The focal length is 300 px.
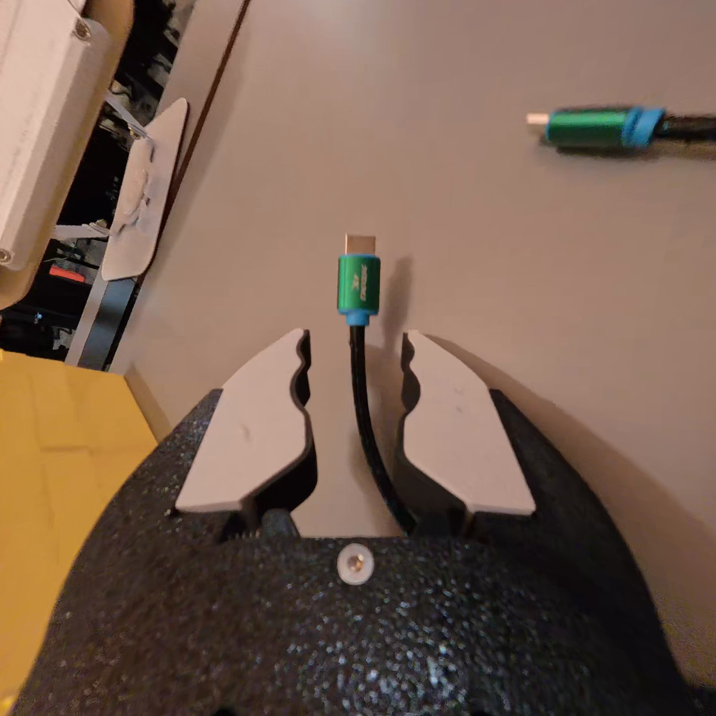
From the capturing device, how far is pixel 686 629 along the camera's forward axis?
3.36 inches

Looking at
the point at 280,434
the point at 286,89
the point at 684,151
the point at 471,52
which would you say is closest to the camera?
the point at 280,434

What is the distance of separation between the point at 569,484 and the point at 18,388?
1.144ft

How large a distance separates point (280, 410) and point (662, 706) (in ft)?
0.27

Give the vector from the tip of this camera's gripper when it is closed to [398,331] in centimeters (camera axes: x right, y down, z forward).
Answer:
(2.1, -0.3, 1.1)

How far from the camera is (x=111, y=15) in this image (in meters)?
0.24

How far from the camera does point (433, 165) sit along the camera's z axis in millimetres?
159

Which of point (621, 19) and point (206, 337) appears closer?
point (621, 19)

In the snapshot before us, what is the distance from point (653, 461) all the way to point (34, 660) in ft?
0.78

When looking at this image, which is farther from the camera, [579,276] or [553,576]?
[579,276]

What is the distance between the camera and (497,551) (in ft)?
0.17

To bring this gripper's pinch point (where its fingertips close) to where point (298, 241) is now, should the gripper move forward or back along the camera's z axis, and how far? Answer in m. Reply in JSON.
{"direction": "forward", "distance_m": 0.066}

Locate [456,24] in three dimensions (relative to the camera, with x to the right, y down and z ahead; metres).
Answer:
(0.054, -0.183, 0.165)

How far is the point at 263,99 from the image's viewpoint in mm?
268

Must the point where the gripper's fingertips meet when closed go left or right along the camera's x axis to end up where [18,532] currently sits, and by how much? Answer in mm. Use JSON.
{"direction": "left", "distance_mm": 166}

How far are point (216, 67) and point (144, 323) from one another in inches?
11.73

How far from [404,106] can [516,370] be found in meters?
0.17

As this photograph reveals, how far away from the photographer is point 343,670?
0.04m

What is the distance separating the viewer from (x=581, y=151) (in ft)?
0.40

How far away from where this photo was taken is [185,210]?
322 millimetres

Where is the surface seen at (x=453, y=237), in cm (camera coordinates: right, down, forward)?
(4.6, -5.9, 14.6)

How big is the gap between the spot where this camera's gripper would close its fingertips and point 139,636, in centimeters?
11.7

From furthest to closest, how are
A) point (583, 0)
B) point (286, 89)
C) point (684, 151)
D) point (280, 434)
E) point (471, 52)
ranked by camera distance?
point (286, 89) > point (471, 52) > point (583, 0) > point (684, 151) > point (280, 434)

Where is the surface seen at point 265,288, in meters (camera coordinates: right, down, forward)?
(-0.068, -0.052, 0.221)

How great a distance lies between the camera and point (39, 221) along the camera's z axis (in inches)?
10.44

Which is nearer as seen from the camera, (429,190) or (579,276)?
(579,276)

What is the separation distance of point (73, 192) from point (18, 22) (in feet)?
4.43
